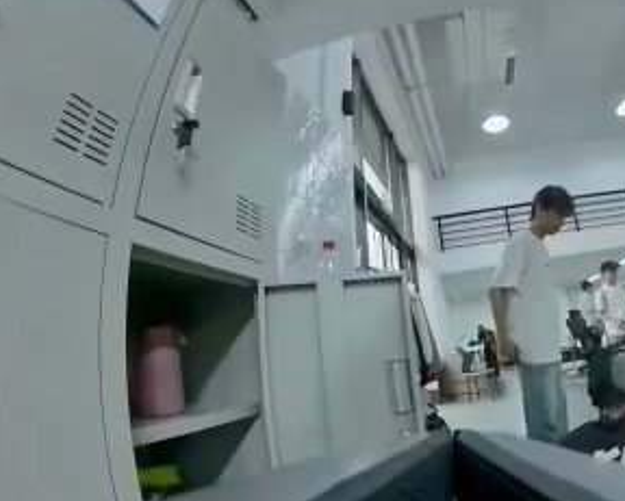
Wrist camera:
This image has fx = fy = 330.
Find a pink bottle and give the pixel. (x=159, y=369)
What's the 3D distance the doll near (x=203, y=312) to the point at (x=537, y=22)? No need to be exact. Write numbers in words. doll not visible
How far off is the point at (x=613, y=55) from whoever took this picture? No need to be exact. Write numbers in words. three hundred one centimetres
